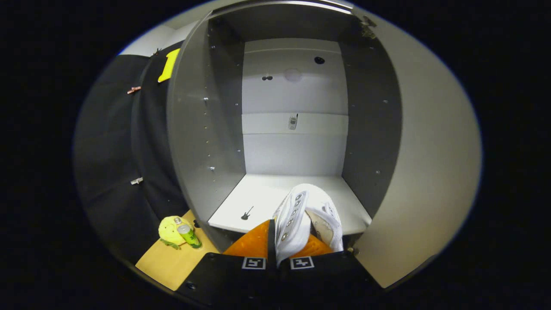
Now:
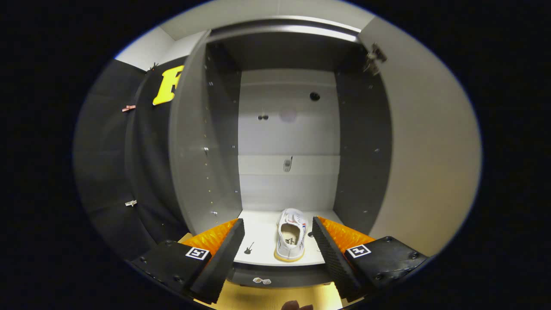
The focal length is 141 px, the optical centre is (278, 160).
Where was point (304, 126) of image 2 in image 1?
[309, 86]
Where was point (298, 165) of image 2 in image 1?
[304, 123]
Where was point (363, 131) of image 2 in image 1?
[369, 87]
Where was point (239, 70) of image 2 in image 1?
[243, 41]
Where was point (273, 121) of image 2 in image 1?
[278, 81]
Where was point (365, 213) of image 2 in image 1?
[378, 174]
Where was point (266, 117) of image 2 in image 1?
[270, 78]
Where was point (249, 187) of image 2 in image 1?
[253, 148]
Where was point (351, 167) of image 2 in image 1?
[359, 126]
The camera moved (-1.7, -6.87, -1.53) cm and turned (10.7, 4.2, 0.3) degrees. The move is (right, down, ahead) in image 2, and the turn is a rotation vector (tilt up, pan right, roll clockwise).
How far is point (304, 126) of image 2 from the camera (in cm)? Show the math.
Same point in image 1: (309, 86)
Lens distortion: too large to triangulate
Depth ≈ 46.2 cm
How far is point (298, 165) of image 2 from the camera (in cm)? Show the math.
Same point in image 1: (304, 123)
Lens distortion: too large to triangulate
Depth ≈ 47.7 cm
